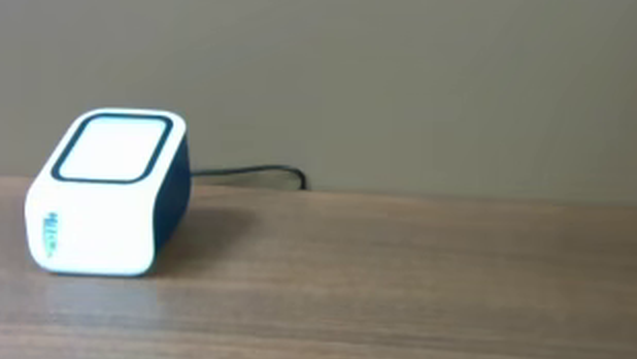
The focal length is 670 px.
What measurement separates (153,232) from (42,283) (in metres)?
0.084

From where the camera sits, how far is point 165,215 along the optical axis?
1.756ft

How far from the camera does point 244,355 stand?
419 mm

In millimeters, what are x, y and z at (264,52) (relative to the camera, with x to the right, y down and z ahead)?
(-43, -110, 608)

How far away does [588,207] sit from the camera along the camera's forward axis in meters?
0.595

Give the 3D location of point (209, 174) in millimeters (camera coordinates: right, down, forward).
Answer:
(-98, -4, 662)

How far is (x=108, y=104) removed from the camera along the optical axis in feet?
2.136

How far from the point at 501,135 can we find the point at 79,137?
0.348 metres

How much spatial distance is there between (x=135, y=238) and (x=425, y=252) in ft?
0.703

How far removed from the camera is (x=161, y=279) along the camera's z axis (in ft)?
1.661

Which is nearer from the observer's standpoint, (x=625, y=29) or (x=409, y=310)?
(x=409, y=310)

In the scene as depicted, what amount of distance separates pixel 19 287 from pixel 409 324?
0.894 ft

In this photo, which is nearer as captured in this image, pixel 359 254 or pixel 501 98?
pixel 359 254

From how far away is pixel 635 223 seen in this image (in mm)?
566

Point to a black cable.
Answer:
(250, 170)

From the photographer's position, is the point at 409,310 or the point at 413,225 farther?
the point at 413,225

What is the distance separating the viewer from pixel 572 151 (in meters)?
0.592

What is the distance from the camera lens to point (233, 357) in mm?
417
